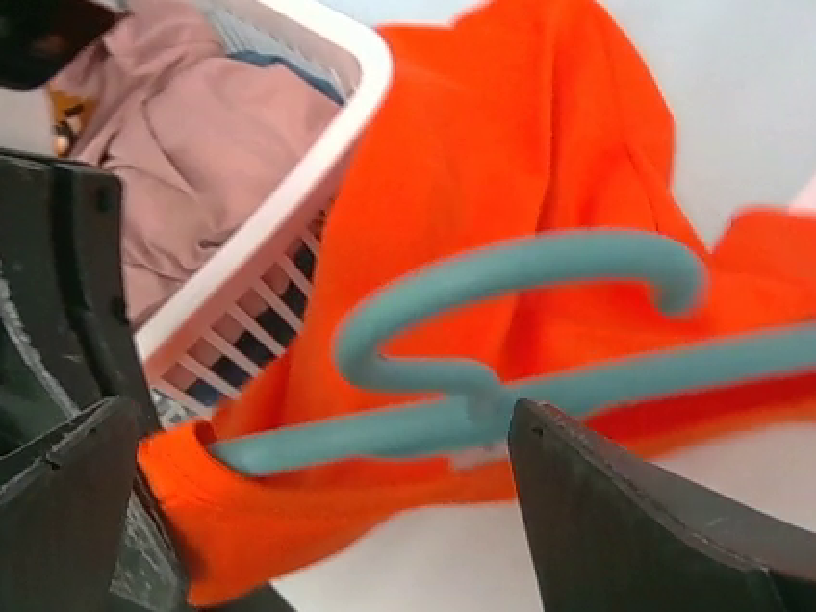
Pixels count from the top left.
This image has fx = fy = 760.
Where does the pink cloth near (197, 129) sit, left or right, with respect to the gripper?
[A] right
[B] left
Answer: [B] left
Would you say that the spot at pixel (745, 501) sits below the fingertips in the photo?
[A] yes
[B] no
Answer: [A] yes
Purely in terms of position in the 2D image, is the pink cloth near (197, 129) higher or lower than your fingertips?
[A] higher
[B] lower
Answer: [A] higher
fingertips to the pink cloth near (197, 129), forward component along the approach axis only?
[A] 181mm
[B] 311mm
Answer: [B] 311mm
